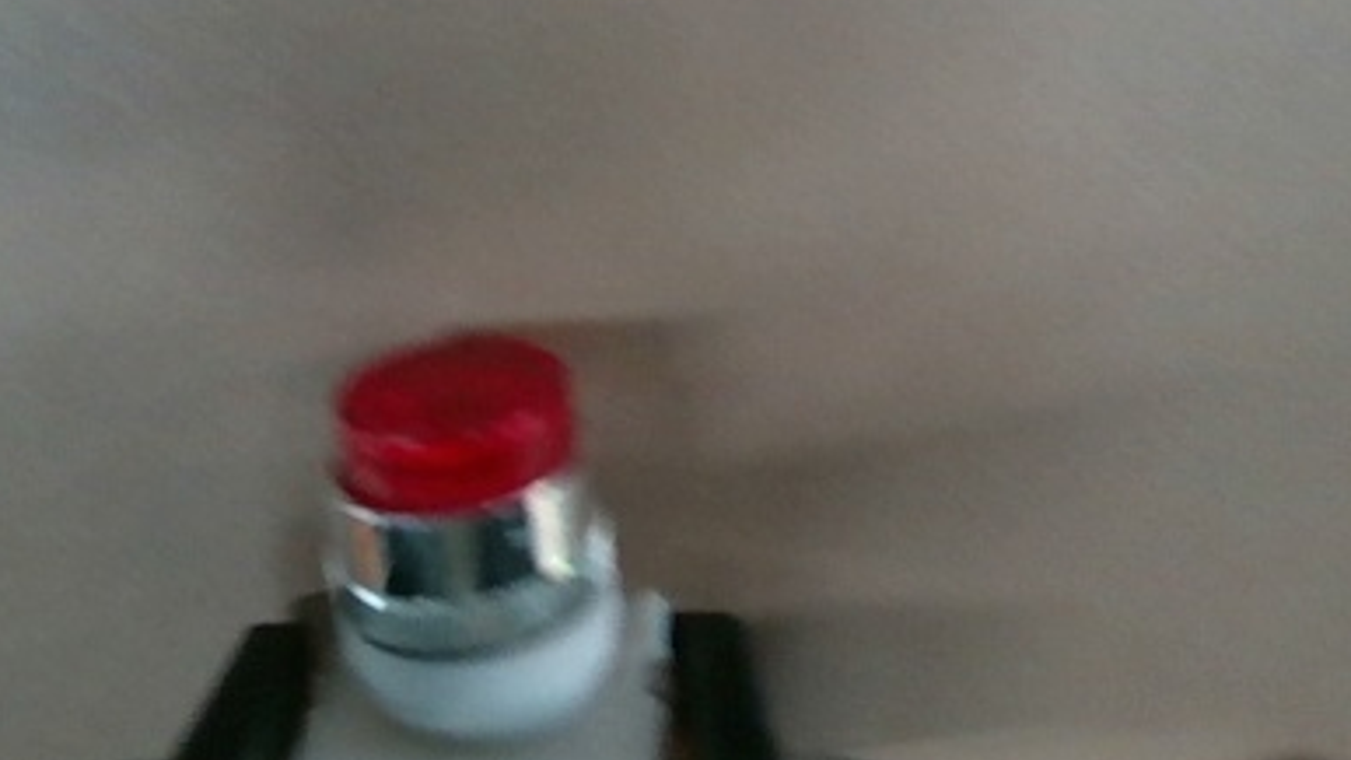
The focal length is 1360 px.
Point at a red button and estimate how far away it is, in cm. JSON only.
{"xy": [460, 422], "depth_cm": 12.7}
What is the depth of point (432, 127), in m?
0.14
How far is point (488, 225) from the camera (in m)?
0.14
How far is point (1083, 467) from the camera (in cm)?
14.5
